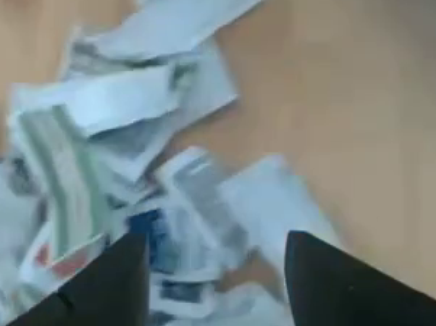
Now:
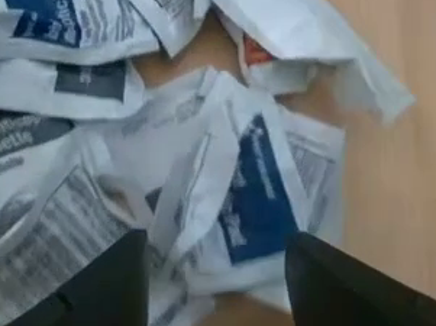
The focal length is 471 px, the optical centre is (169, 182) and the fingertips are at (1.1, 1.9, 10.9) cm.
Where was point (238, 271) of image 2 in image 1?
out of view
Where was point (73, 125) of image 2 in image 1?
[172, 319]
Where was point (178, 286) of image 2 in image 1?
out of view
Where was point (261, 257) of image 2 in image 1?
out of view
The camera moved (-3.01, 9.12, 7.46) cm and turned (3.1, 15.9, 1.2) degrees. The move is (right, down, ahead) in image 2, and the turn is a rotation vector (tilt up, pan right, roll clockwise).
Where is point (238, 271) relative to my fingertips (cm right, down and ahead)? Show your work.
Same point in image 1: out of view, so can't triangulate
Depth ≈ 12.4 cm
Right of the camera = (x - centre x) × depth / focal length = (238 - 169) × 12.4 / 471 = 1.8 cm
Down from the camera = (y - centre y) × depth / focal length = (271 - 182) × 12.4 / 471 = 2.3 cm
Offset = (right, down, depth) - fingertips = (1.8, 2.3, 12.4) - (1.1, 1.9, 10.9) = (0.7, 0.4, 1.5) cm
Would the fingertips close on that exact spot? maybe
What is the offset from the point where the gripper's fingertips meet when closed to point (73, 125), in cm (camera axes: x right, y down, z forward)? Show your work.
Same point in image 1: (172, 319)
Lens distortion: small
With the camera's turn undone = (172, 319) rotated by (-3.1, -15.9, -1.2) degrees = (40, 354)
Disparity in y = 354 - 125 = 229 px
Pixels from centre = 354 - 182 = 172 px
Depth = (focal length × move down - pixels from centre × move ahead) / disparity = (471 × 9.12 - 172 × 7.46) / 229 = (4295.52 - 1283.12) / 229 = 3012.4 / 229 = 13.2 cm
Right of the camera = (x - centre x) × depth / focal length = (73 - 169) × 13.2 / 471 = -2.7 cm
Down from the camera = (y - centre y) × depth / focal length = (125 - 182) × 13.2 / 471 = -1.6 cm
Offset = (right, down, depth) - fingertips = (-2.7, -1.6, 13.2) - (1.1, 1.9, 10.9) = (-3.8, -3.5, 2.3) cm
Would the fingertips close on that exact spot? no
